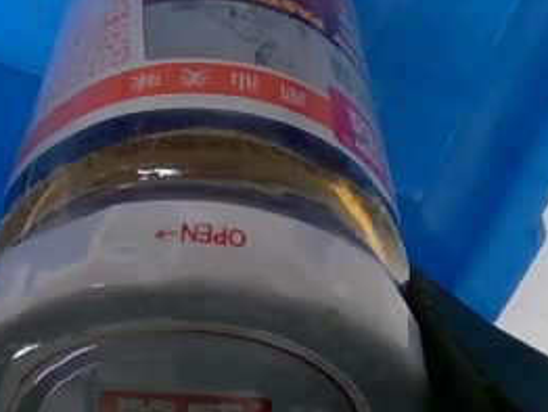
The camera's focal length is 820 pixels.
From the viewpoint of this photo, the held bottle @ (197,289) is 3.5 inches away.
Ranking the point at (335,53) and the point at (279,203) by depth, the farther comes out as the point at (335,53).
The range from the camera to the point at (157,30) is 5.2 inches.
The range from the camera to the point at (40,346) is 3.7 inches.
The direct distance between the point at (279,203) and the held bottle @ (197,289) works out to 0.7 inches.
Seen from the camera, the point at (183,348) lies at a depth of 3.7 inches.
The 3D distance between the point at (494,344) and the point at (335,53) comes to 2.4 inches.
